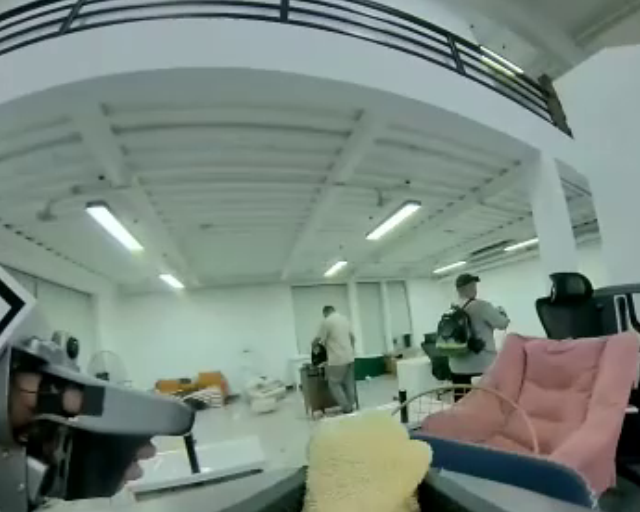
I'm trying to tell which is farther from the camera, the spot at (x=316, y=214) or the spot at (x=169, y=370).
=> spot at (x=169, y=370)
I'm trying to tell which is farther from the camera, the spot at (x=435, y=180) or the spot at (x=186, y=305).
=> spot at (x=186, y=305)
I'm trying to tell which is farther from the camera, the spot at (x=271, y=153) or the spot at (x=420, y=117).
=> spot at (x=271, y=153)
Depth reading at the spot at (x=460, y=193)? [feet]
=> 11.5
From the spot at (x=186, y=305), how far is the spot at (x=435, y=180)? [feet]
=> 16.8
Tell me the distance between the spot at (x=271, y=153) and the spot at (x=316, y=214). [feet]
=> 3.5
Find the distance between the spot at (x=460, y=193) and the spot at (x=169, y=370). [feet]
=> 20.1
